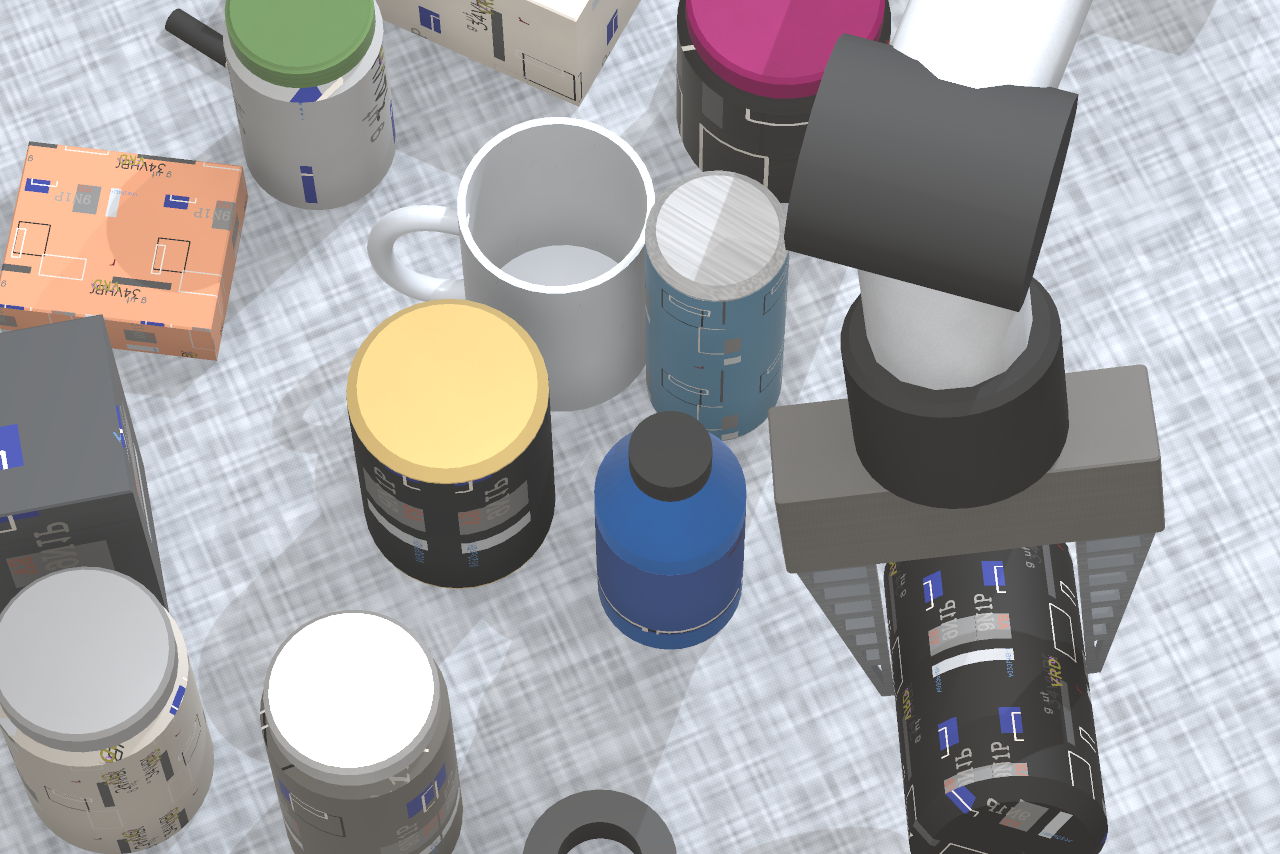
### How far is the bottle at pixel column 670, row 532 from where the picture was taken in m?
1.6

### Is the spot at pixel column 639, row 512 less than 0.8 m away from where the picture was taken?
No.

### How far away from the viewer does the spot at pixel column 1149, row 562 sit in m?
1.7

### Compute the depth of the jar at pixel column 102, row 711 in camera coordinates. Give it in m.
1.5

